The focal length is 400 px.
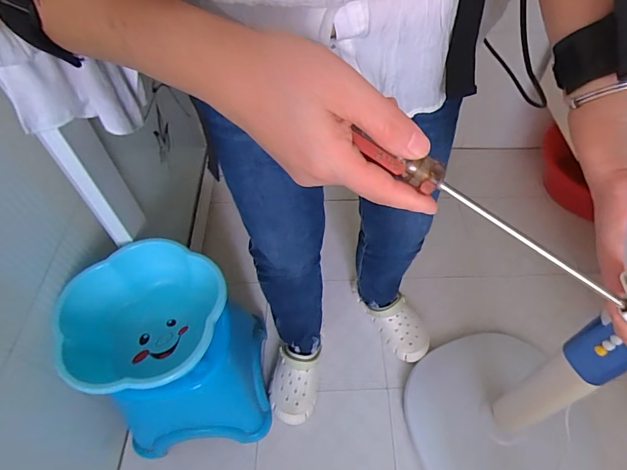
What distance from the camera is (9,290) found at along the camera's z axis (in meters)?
0.581

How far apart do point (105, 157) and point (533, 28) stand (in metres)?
1.215

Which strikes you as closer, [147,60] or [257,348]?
[147,60]

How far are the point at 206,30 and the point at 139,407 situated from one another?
0.699 m

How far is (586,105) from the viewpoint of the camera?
27.3 cm

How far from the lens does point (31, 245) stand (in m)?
0.628

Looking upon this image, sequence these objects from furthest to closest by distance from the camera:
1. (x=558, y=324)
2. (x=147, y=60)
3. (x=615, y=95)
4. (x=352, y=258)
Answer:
(x=352, y=258), (x=558, y=324), (x=615, y=95), (x=147, y=60)

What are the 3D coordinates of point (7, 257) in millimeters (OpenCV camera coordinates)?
(-407, 30, 566)

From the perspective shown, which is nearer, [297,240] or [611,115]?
[611,115]

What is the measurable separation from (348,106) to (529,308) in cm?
100.0

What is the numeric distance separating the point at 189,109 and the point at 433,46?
36.62 inches

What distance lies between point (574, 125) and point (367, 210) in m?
0.371

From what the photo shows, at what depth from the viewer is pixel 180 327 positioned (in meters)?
0.762

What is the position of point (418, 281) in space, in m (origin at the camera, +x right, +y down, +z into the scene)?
(0.310, 0.137, 1.165)

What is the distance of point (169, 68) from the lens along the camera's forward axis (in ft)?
0.699

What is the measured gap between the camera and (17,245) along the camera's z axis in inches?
23.13

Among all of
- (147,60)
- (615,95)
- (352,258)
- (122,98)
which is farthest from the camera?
(352,258)

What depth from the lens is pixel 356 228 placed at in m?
1.190

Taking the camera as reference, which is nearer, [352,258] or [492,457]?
[492,457]

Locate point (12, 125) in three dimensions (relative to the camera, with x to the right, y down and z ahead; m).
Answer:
(-0.496, -0.181, 0.702)

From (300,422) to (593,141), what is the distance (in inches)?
32.48

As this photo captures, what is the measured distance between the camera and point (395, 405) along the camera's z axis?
930 mm

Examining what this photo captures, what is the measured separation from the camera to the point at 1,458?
2.031ft
